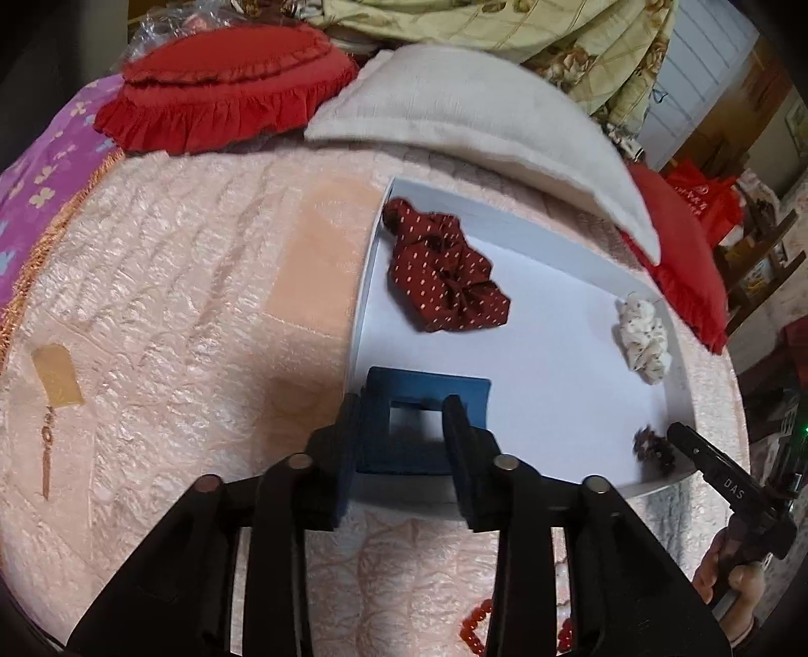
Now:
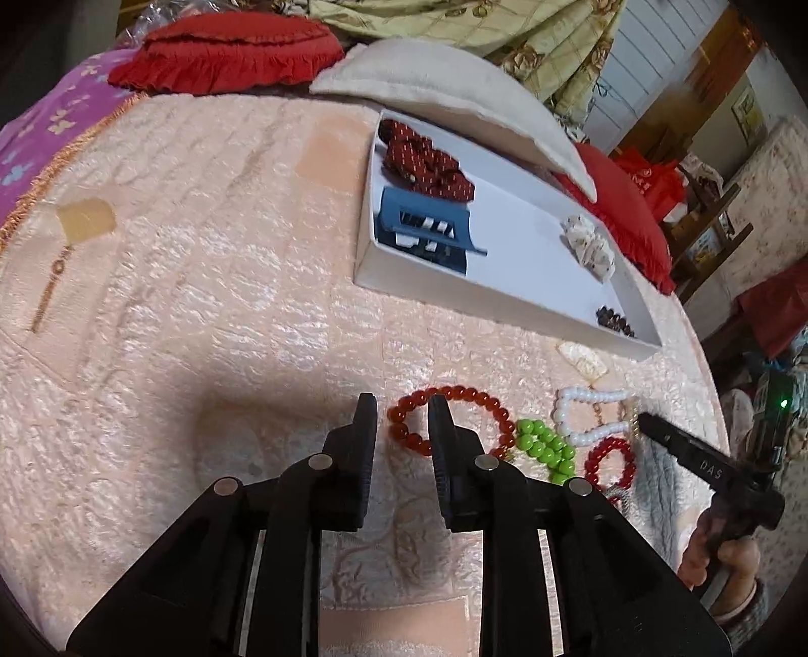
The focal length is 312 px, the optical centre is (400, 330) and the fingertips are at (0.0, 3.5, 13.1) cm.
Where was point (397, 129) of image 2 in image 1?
[406, 222]
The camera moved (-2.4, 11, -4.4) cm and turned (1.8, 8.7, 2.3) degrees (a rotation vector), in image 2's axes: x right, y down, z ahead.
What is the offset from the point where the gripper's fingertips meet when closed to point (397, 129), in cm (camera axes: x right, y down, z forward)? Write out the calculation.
Same point in image 1: (406, 222)
Lens distortion: too large to triangulate
Depth: about 22.1 cm
Right of the camera: about -0.2 cm
Down from the camera: about -16.8 cm
From the fingertips = (right, down, depth) - fingertips = (-0.2, -16.8, 22.1) - (0.0, 3.5, 13.1) = (-0.2, -20.3, 9.0) cm
Between the fingers? no
